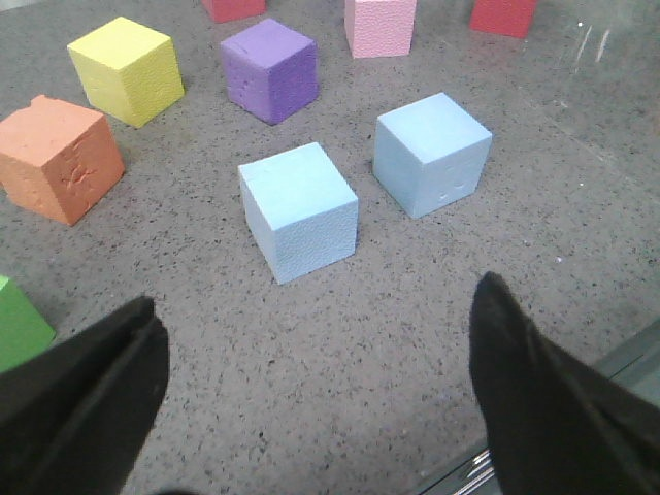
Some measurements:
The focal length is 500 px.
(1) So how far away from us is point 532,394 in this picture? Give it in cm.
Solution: 8.5 cm or so.
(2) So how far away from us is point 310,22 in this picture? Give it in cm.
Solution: 56.8 cm or so.
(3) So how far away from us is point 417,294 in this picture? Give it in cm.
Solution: 34.2 cm or so.
